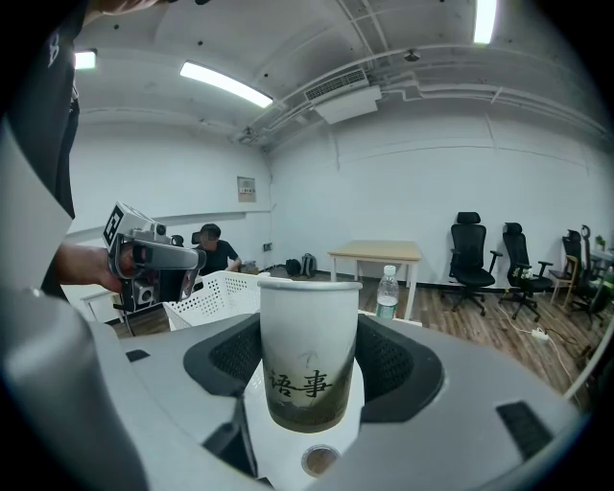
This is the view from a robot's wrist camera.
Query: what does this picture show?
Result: a cup with chinese characters on it is held between the dark jaws of a gripper, with an office-like room behind it.
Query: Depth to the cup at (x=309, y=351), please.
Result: 0.06 m
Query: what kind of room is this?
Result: it's a plain white-walled room with a wood-look floor, like an office or workspace.
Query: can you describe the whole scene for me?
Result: a wide-angle camera looks out over a gripper with a pale cup between its jaws, and a white basket and a clear bottle are just beyond it. a person in dark clothes sits in the background on the left, while someone's hand nearby holds another device. there's a light wooden table and some black office chairs along the white walls, with strip lights on the ceiling.
